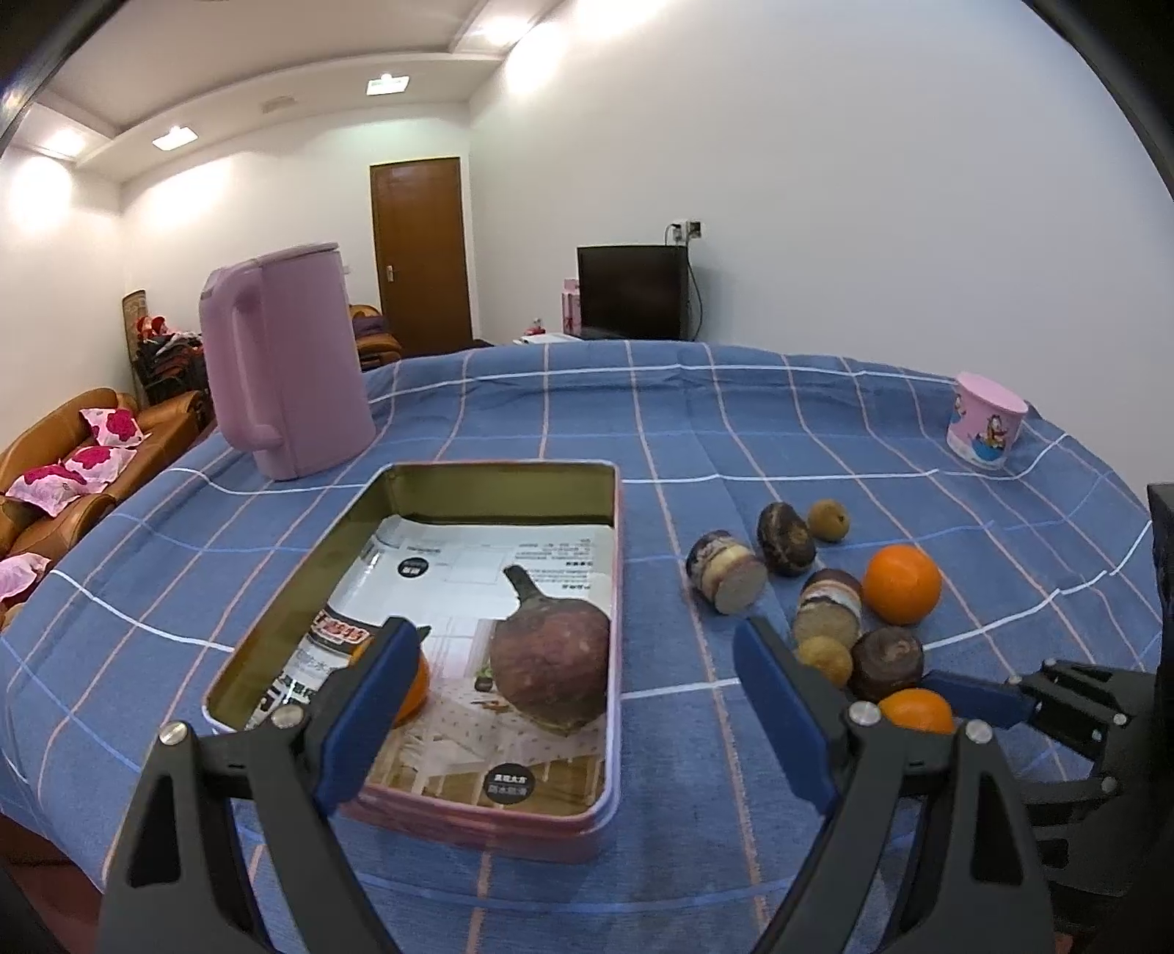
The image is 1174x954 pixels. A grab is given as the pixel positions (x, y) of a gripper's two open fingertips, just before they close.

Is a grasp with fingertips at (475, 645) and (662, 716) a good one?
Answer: Yes

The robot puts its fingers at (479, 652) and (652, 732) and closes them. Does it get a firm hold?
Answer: Yes

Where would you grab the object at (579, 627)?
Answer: [[487, 644], [651, 718]]

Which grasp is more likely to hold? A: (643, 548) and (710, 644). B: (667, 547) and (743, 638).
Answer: B

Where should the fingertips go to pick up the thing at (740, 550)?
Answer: [[666, 570], [781, 594]]

